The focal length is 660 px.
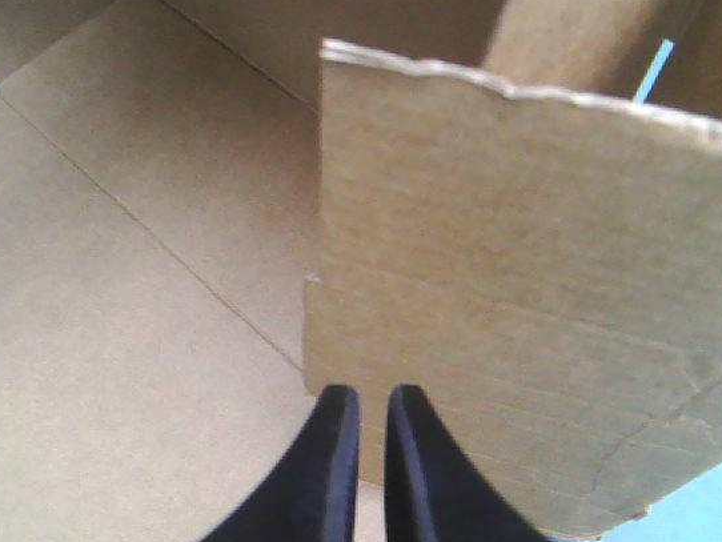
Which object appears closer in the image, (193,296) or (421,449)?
(421,449)

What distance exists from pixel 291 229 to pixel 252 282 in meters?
0.030

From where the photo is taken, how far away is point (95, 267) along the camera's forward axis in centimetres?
30.0

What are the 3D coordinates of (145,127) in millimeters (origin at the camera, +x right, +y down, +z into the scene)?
(-107, -72, 328)

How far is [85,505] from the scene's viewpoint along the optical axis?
0.851 ft

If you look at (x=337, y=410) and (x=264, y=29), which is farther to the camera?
(x=264, y=29)

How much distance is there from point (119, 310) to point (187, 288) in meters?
0.031

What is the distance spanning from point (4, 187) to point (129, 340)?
4.18 inches

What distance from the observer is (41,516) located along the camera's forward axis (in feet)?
0.849

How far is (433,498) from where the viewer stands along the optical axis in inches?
3.24

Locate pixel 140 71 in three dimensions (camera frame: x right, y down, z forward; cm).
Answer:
(-11.4, -10.4, 34.2)

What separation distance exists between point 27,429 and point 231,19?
0.205 metres

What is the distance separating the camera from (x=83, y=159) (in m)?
0.323

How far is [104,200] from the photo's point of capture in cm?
31.3

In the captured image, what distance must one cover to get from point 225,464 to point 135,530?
4.0 cm

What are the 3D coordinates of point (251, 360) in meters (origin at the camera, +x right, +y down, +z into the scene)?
(-0.046, 0.038, 0.278)

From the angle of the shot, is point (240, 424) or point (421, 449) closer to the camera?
point (421, 449)

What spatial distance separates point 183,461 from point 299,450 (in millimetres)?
187

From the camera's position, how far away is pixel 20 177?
321 mm

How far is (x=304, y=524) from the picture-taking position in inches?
2.98

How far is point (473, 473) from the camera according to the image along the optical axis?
8.9 centimetres
